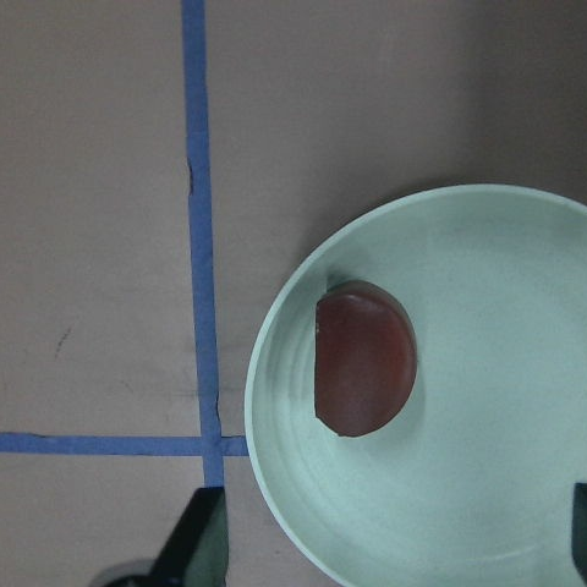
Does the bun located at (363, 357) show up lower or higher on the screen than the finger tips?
In the image, the bun located at (363, 357) appears higher than the finger tips.
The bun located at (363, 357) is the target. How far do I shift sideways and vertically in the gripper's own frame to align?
The gripper should go 0.8 cm left and 2.6 cm up.
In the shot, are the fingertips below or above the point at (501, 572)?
The fingertips appear above the point at (501, 572) in the shot.
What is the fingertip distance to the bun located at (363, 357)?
7.3 cm away.
